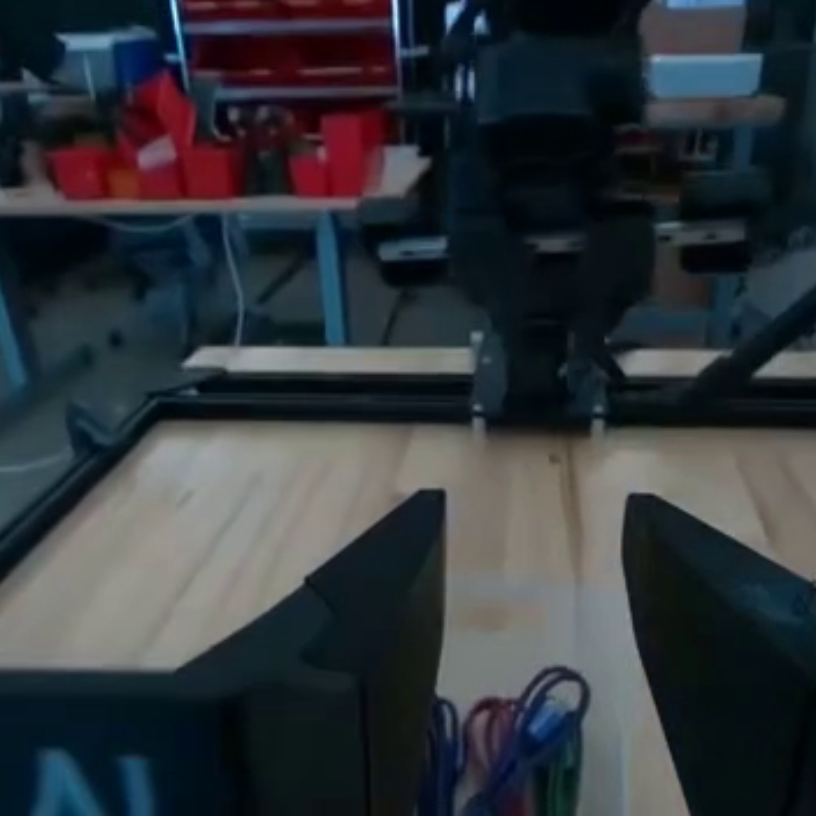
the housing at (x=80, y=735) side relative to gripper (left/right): left
